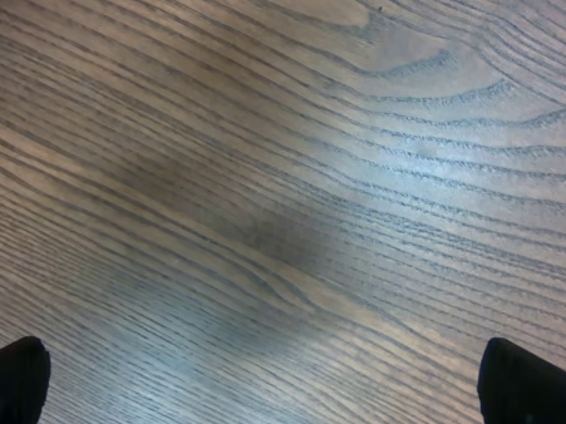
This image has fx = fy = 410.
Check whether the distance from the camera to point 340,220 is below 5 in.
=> no
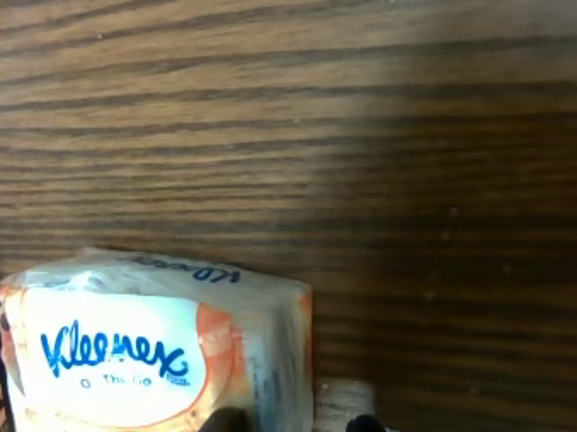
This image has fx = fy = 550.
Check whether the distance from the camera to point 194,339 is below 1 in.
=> no
